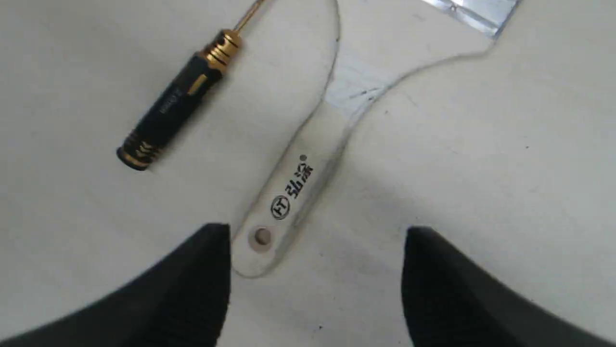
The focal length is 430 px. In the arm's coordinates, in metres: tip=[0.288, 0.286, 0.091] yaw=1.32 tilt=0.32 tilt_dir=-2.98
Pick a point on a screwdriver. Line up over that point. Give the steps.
Screwdriver: at (168, 106)
Spot straight below the gripper: (340, 197)
Error right in the picture ≈ -0.090 m
Error up in the picture ≈ 0.046 m
Picture right, in the arm's axes = (cos(yaw), sin(yaw)) = (cos(1.32), sin(1.32)) = (0.248, 0.969)
Picture up, in the arm's axes = (-sin(yaw), cos(yaw)) = (-0.969, 0.248)
Move = error right · picture right + error up · picture up = -0.090 · (0.248, 0.969) + 0.046 · (-0.969, 0.248) = (-0.067, -0.076) m
Goal = tip + move = (0.288, 0.286) + (-0.067, -0.076) = (0.221, 0.210) m
Distance to move = √((-0.067)² + (-0.076)²) = 0.101 m
Already lined up (within 0.02 m)? 0.101 ≥ 0.02, so no
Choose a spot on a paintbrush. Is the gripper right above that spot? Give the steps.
Paintbrush: at (293, 188)
Spot straight below the gripper: (340, 197)
Error right in the picture ≈ -0.024 m
Error up in the picture ≈ 0.005 m
Picture right, in the arm's axes = (cos(yaw), sin(yaw)) = (cos(1.32), sin(1.32)) = (0.248, 0.969)
Picture up, in the arm's axes = (-sin(yaw), cos(yaw)) = (-0.969, 0.248)
Move = error right · picture right + error up · picture up = -0.024 · (0.248, 0.969) + 0.005 · (-0.969, 0.248) = (-0.011, -0.022) m
Goal = tip + move = (0.288, 0.286) + (-0.011, -0.022) = (0.277, 0.264) m
Distance to move = √((-0.011)² + (-0.022)²) = 0.025 m
Lined up (within 0.02 m)? 0.025 ≥ 0.02, so no
